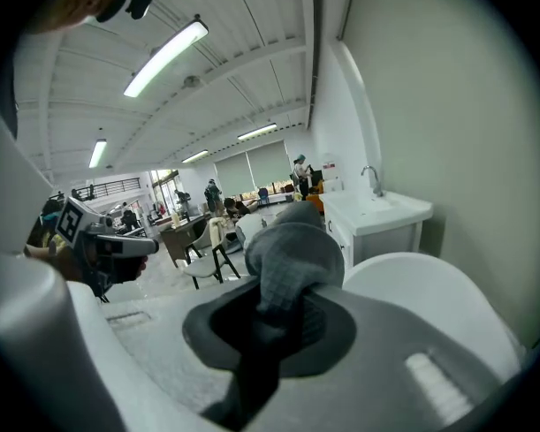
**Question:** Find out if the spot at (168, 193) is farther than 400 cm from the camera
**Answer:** yes

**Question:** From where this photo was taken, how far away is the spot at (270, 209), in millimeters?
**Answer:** 5368 mm

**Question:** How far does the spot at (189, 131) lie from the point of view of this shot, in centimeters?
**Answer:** 308.6 cm

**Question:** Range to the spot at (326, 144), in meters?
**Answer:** 2.722 m

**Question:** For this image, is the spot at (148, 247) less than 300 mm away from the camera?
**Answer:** yes

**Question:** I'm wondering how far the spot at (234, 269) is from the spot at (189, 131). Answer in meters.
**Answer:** 3.935 m

